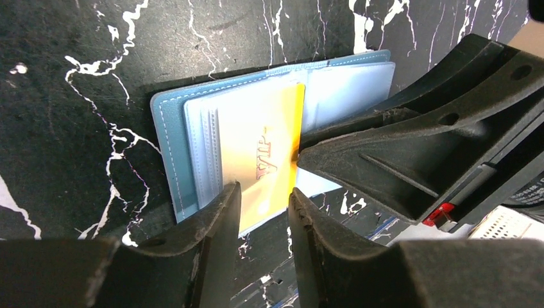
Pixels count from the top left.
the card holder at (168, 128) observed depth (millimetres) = 125
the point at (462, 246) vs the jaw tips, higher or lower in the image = lower
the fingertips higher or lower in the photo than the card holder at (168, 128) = lower
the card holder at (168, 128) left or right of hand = left
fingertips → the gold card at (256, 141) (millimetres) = 26
